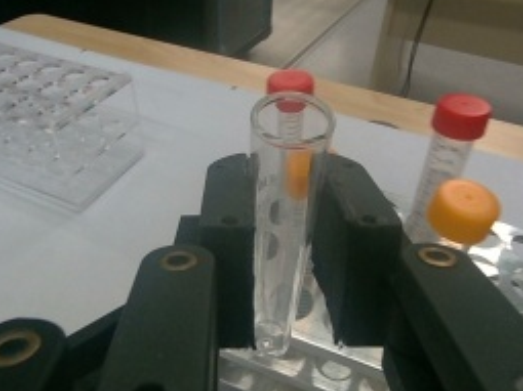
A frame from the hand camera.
If the fingers spread to 40 millimetres, is the red cap at pixel (x=462, y=109) narrow enough for them? Answer: Yes
In the image, should the orange-capped tube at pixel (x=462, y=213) move up or down to reach the red cap at pixel (x=462, y=109)? Answer: Up
